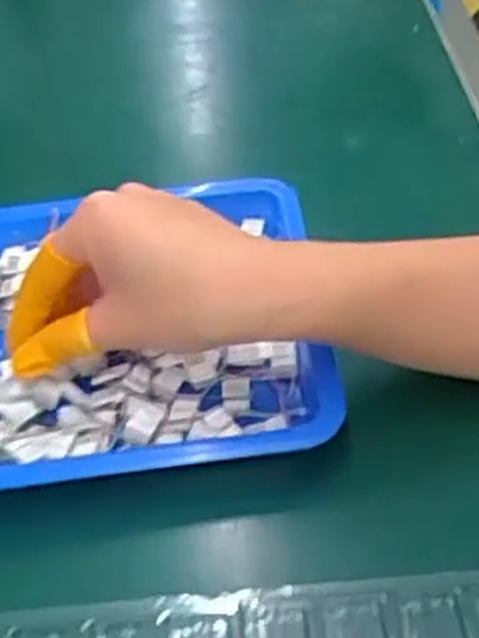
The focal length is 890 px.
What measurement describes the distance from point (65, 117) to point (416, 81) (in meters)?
0.248

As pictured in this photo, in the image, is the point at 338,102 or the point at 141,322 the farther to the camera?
the point at 338,102

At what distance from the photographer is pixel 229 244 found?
13.93 inches

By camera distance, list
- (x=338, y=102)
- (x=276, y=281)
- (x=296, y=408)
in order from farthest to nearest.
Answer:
(x=338, y=102) > (x=296, y=408) > (x=276, y=281)

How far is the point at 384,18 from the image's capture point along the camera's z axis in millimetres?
632

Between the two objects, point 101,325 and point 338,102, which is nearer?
point 101,325

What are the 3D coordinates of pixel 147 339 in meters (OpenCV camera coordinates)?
(-0.037, 0.008, 0.364)

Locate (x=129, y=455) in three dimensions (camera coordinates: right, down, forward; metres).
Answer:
(-0.044, 0.055, 0.366)

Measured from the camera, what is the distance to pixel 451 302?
0.365 metres

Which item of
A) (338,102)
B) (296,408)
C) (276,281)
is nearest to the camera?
(276,281)

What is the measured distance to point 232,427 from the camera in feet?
1.299

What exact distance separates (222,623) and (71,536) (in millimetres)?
86

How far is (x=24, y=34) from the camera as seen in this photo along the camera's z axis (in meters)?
0.685

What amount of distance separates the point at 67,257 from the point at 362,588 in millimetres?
174

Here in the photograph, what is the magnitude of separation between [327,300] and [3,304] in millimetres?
183

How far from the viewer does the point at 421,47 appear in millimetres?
620

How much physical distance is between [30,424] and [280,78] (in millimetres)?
309

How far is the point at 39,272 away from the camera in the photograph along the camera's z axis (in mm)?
376

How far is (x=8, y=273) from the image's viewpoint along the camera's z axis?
18.20 inches

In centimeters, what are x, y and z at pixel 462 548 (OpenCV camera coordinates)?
(9.4, 9.6, 37.9)

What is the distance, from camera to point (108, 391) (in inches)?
15.97

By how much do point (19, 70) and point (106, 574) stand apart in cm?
42.0
